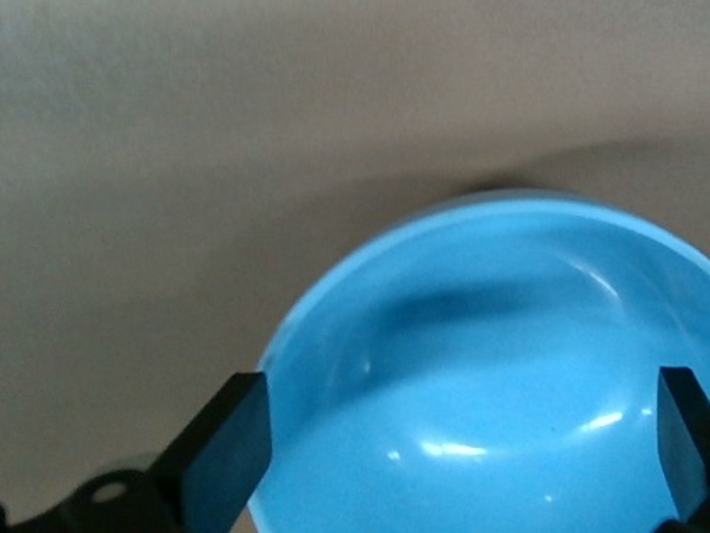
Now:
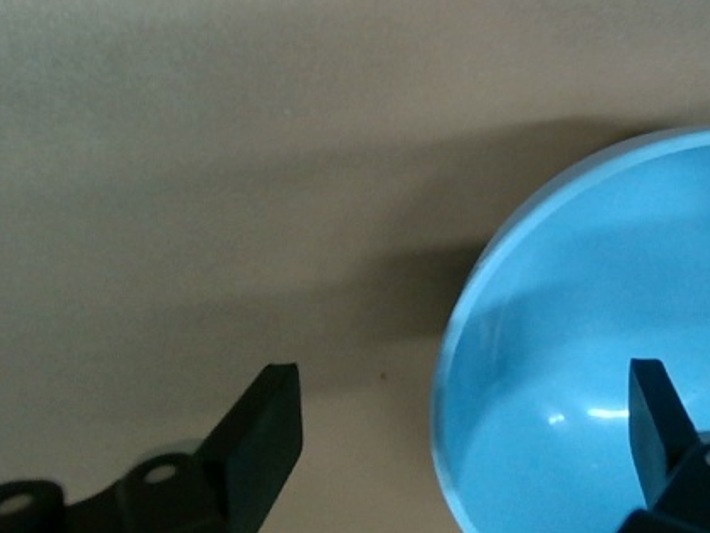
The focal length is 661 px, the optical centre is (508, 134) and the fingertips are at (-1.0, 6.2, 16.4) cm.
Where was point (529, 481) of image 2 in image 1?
[366, 512]
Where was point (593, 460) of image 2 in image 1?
[425, 498]
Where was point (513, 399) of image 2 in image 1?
[348, 428]
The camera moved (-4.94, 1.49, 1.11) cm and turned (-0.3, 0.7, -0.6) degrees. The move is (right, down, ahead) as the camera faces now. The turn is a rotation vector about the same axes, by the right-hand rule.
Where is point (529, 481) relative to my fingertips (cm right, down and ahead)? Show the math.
Match in image 1: (366, 512)
Lens distortion: small
Corrected for the turn = (366, 512) rotated by (0.3, -0.7, 0.6) degrees = (354, 507)
Disparity in x = 354 - 529 = -175 px
Pixels from centre = 354 - 508 = -154 px
Depth = (focal length × move right - pixels from centre × move ahead) / disparity = (661 × (-4.94) - (-154) × 1.11) / (-175) = (-3265.34 - (-170.94)) / (-175) = -3094.4 / (-175) = 17.7 cm
Right of the camera = (x - centre x) × depth / focal length = (529 - 508) × 17.7 / 661 = 0.6 cm
Down from the camera = (y - centre y) × depth / focal length = (481 - 134) × 17.7 / 661 = 9.3 cm
From the fingertips = (right, down, depth) - fingertips = (0.6, 9.3, 17.7) - (-1.0, 6.2, 16.4) = (1.6, 3.1, 1.3) cm
If I closed now, would that point be between the fingertips? no
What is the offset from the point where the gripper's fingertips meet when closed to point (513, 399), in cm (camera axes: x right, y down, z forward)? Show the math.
Match in image 1: (348, 428)
Lens distortion: small
Corrected for the turn = (348, 428) rotated by (0.3, -0.7, 0.6) degrees = (337, 423)
Disparity in x = 337 - 513 = -176 px
Pixels from centre = 337 - 508 = -171 px
Depth = (focal length × move right - pixels from centre × move ahead) / disparity = (661 × (-4.94) - (-171) × 1.11) / (-176) = (-3265.34 - (-189.81)) / (-176) = -3075.53 / (-176) = 17.5 cm
Right of the camera = (x - centre x) × depth / focal length = (513 - 508) × 17.5 / 661 = 0.1 cm
Down from the camera = (y - centre y) × depth / focal length = (399 - 134) × 17.5 / 661 = 7.0 cm
From the fingertips = (right, down, depth) - fingertips = (0.1, 7.0, 17.5) - (-1.0, 6.2, 16.4) = (1.1, 0.8, 1.1) cm
If I closed now, would that point be between the fingertips? maybe
